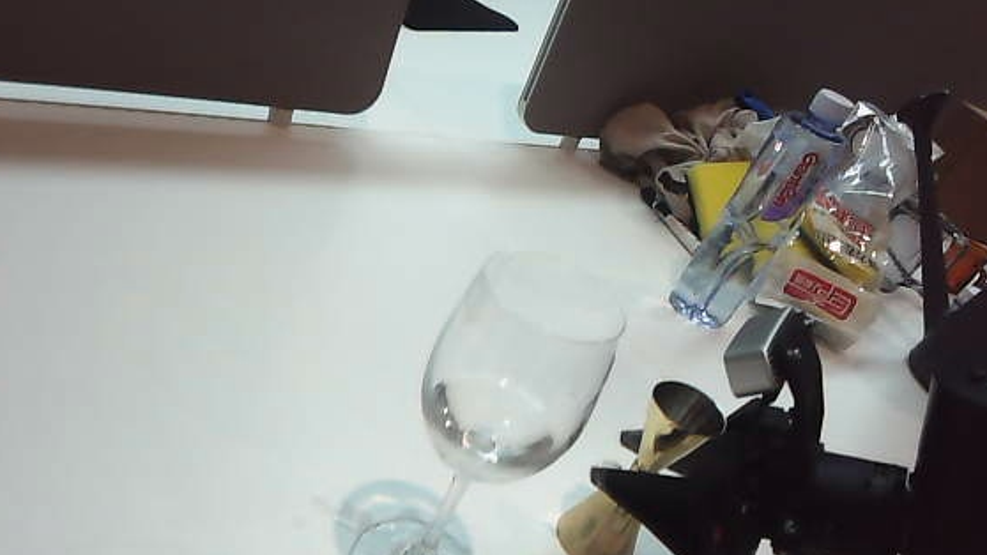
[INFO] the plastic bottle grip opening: 6.3 cm
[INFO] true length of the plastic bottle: 23.3 cm
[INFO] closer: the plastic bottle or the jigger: the jigger
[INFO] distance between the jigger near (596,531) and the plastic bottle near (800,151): 40.4 cm
